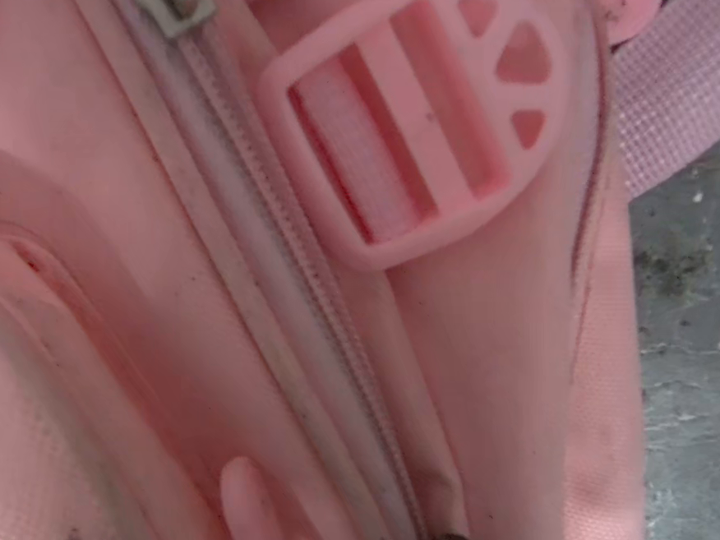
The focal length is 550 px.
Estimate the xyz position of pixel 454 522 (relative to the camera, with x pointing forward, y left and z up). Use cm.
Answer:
(9.2, -1.4, -3.7)

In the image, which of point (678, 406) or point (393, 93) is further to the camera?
point (678, 406)

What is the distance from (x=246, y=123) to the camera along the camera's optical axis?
0.250 feet

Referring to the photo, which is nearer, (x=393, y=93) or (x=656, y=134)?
(x=393, y=93)

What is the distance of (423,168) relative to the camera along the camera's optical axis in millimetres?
82

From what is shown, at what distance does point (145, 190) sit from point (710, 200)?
109mm

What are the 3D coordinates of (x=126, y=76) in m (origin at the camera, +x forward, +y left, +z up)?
(0.073, 0.033, 0.026)

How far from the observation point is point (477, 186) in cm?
8.4

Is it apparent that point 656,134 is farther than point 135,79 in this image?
Yes

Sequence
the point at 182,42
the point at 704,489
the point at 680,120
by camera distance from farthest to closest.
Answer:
the point at 704,489 → the point at 680,120 → the point at 182,42

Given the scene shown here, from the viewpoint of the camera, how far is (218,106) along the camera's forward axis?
7.5 centimetres

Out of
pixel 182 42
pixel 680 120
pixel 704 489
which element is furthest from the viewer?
pixel 704 489

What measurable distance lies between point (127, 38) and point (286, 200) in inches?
1.20

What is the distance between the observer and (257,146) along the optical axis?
0.253ft

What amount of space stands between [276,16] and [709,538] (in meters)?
0.145

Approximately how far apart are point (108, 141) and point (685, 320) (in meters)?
0.120

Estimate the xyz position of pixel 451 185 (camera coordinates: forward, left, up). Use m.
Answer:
(0.083, -0.012, 0.011)

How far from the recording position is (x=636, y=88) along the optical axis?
0.379ft

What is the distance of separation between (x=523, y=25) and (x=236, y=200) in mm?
45

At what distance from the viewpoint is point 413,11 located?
3.03 inches

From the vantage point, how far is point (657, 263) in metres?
0.127

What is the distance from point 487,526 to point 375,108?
0.064 meters

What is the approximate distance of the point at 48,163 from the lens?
0.080 m
